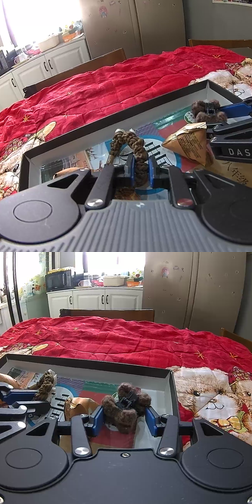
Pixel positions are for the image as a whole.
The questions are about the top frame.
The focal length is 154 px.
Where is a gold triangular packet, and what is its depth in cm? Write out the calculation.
Pixel: (188, 145)
Edges: (182, 156), (197, 123)
Apparent span = sqrt((197 - 182)^2 + (156 - 123)^2) = 36 px
Real span ≈ 4.0 cm
Distance from the camera = focal length * real span / apparent span = 154 * 4.0 / 36 = 17.1 cm
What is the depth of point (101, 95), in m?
0.330
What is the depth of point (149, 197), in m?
0.146
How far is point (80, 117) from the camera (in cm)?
27.4
